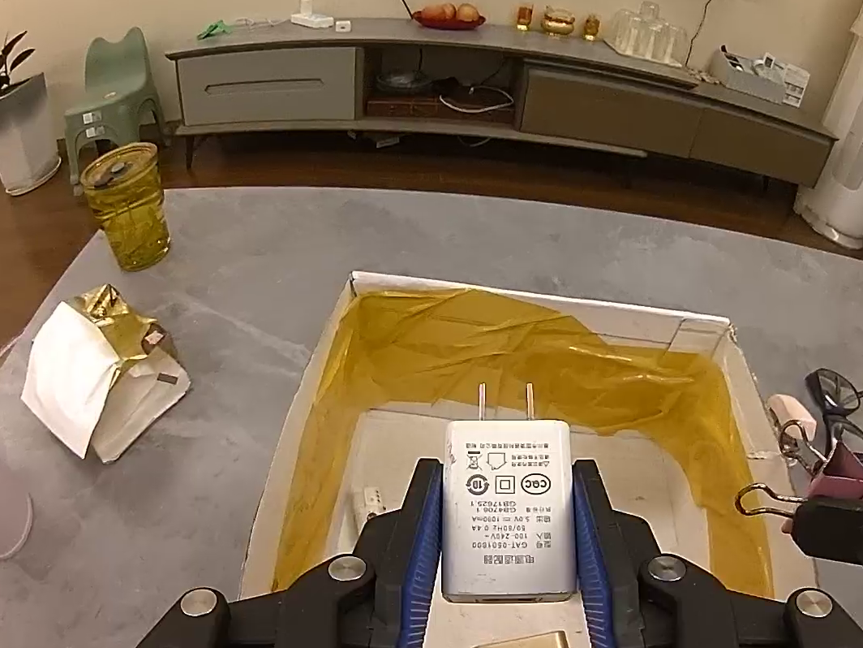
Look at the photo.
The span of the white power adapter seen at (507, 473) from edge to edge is 1 inch.
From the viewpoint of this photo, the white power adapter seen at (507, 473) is 4 inches away.
